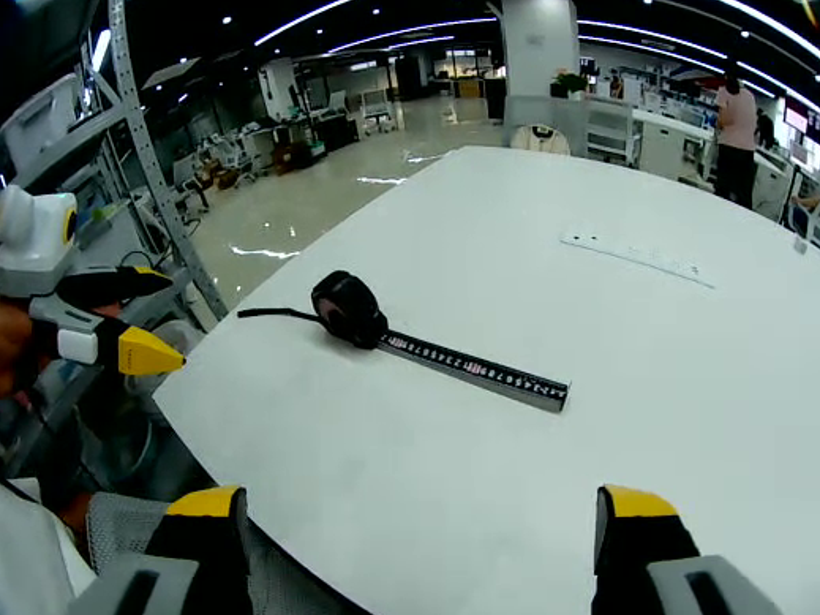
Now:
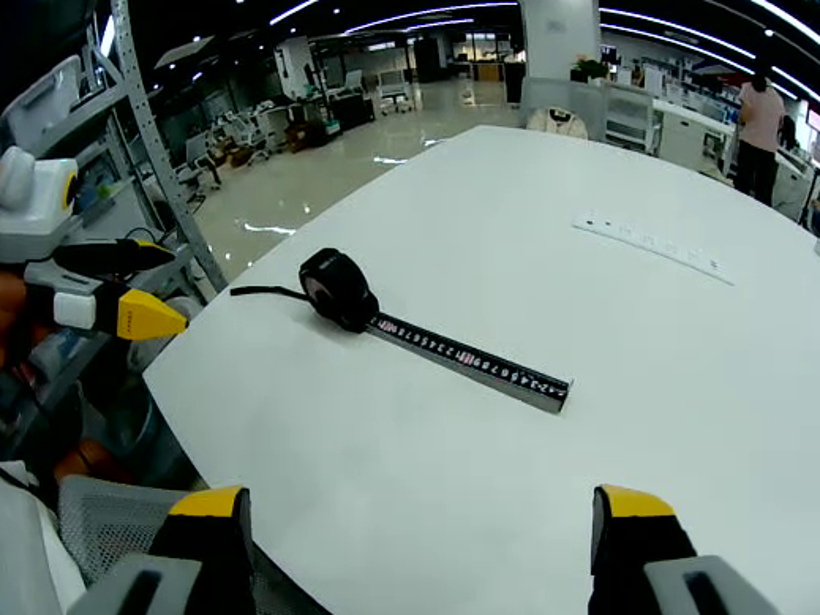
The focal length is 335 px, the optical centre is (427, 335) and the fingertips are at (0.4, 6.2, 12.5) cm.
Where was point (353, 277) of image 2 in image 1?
[364, 298]
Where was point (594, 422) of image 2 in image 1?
[592, 423]
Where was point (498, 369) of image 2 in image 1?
[503, 376]
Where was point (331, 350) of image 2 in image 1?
[342, 366]
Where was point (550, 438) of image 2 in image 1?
[552, 440]
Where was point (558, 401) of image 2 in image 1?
[559, 402]
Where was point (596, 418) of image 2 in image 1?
[593, 419]
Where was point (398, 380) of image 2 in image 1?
[408, 391]
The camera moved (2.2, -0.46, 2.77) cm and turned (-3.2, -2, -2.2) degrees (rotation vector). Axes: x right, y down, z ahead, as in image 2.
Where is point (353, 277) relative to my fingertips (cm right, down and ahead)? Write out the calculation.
In image 1: (364, 298)
Lens distortion: too large to triangulate
Depth by eye ≈ 34.7 cm
Right of the camera ≈ -7.9 cm
Down from the camera ≈ -6.1 cm
From the fingertips = (right, down, depth) − fingertips = (-7.9, -6.1, 34.7) − (0.4, 6.2, 12.5) = (-8.3, -12.3, 22.2) cm
Is that point where the fingertips would close? no
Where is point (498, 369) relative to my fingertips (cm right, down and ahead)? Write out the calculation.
In image 1: (503, 376)
Lens distortion: small
Corrected for the turn = (503, 376) rotated by (3.2, 2, 2.2) degrees = (514, 361)
Disparity in x = 514 − 498 = 16 px
Pixels from centre = 514 − 427 = 87 px
Depth = (focal length × move right − pixels from centre × move ahead) / disparity = (335 × 2.2 − 87 × 2.77) / 16 = (737 − 240.99) / 16 = 496.01 / 16 = 31.0 cm
Right of the camera = (x − centre x) × depth / focal length = (498 − 427) × 31.0 / 335 = 6.6 cm
Down from the camera = (y − centre y) × depth / focal length = (369 − 335) × 31.0 / 335 = 3.1 cm
From the fingertips = (right, down, depth) − fingertips = (6.6, 3.1, 31.0) − (0.4, 6.2, 12.5) = (6.2, -3.1, 18.5) cm
Is that point where the fingertips would close? no
